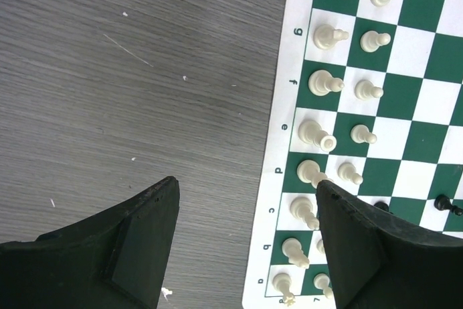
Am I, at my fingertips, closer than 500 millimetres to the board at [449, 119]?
Yes

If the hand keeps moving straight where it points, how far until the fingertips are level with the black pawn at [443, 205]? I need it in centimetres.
5.7

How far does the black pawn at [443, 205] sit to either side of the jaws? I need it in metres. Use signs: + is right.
+0.192

